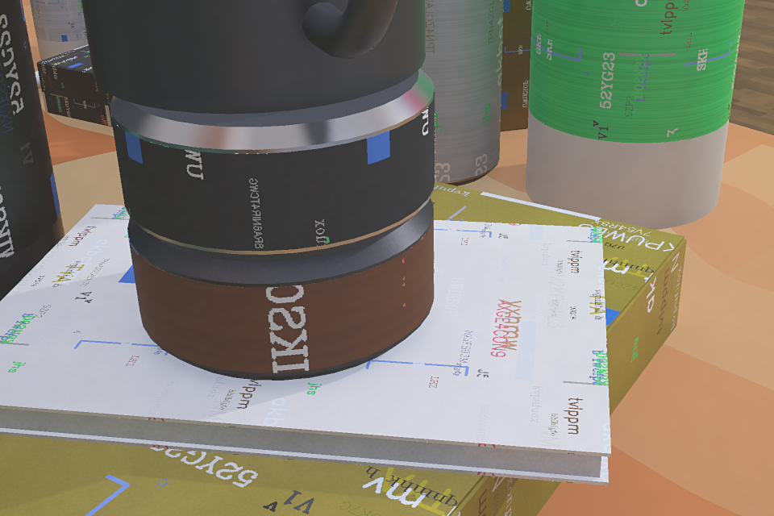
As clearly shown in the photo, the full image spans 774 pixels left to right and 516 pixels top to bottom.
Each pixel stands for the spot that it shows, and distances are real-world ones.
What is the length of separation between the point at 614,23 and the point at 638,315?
13.6 cm

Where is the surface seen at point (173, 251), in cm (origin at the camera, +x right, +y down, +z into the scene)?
(-5.4, -0.2, 26.6)

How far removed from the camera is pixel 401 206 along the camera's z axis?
0.264 m

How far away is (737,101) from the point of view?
2.682m

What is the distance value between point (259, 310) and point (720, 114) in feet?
0.855

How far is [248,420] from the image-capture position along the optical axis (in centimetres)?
25.9

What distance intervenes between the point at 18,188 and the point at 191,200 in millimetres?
128

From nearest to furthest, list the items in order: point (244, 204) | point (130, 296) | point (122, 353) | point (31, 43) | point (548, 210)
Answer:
point (244, 204), point (122, 353), point (130, 296), point (548, 210), point (31, 43)

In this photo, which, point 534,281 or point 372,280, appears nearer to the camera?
point 372,280

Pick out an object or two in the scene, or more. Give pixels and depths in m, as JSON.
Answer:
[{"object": "book", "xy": [405, 406], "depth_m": 0.263}]

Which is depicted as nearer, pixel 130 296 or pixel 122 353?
pixel 122 353

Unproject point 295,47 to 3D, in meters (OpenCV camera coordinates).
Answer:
(-0.021, -0.049, 0.245)

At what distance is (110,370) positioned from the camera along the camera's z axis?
0.921ft

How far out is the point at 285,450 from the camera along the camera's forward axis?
26.1 centimetres

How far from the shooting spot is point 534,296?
1.019 feet

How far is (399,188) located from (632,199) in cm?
20.9

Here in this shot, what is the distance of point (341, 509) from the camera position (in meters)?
0.243

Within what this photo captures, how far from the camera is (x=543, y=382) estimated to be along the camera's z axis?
0.271 meters
